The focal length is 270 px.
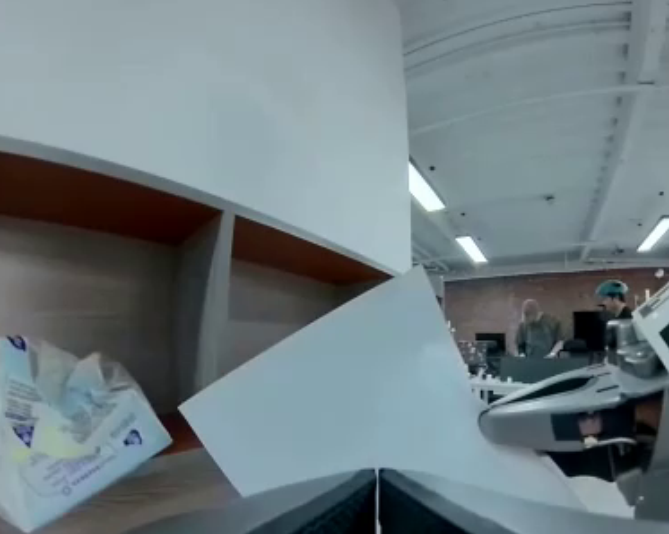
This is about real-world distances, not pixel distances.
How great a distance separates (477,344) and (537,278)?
8.752ft

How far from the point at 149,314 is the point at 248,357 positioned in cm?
14.5

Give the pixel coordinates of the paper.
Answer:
[341, 393]

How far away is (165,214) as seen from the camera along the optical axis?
26.8cm

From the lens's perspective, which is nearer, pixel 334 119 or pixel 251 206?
pixel 251 206

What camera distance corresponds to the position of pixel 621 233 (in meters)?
2.605

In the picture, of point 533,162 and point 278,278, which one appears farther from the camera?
point 533,162

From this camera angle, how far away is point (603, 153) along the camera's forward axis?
177.4 centimetres

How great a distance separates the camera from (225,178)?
0.401 metres

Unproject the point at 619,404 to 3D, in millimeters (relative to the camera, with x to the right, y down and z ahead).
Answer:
(155, 65, 85)

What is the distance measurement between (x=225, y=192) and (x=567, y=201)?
3.683 meters

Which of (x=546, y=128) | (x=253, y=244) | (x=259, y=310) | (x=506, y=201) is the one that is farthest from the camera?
(x=506, y=201)

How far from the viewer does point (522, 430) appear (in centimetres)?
11.9

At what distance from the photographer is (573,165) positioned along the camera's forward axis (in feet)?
6.775

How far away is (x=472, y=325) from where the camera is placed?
4424 mm

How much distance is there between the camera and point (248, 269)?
402 mm

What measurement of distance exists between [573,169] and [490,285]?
9.097 ft

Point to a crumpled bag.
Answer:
[60,429]

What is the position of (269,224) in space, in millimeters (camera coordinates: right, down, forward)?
(-73, -49, 316)
